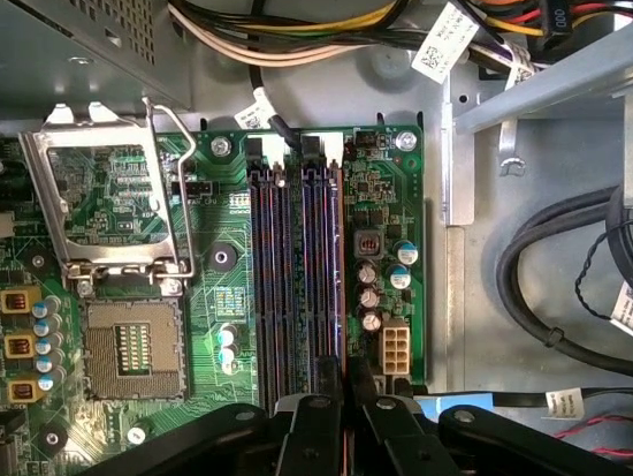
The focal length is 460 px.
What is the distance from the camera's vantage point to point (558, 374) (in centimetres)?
20.3

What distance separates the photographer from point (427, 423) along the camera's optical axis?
0.110 m

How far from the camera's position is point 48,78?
12.5 cm

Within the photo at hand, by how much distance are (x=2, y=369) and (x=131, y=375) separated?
2.16 inches

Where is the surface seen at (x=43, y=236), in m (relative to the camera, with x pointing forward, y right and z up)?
(0.181, -0.111, 0.000)

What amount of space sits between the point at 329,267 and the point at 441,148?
0.069 meters

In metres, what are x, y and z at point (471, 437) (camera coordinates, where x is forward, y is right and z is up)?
(0.100, 0.034, -0.044)

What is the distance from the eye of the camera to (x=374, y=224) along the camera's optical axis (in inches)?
7.08

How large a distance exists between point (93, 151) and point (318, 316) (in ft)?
0.359

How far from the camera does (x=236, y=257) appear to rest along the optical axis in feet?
0.594

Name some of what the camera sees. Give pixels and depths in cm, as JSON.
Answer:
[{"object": "empty processor socket", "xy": [132, 346], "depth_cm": 18.5}, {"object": "white power connector", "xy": [391, 352], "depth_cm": 17.7}]

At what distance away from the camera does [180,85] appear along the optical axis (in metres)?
0.169

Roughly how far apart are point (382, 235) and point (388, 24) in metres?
0.080

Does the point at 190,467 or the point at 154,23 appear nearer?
the point at 190,467

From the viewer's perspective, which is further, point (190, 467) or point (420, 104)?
point (420, 104)

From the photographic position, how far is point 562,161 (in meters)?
0.190

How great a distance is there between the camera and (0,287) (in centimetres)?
18.4
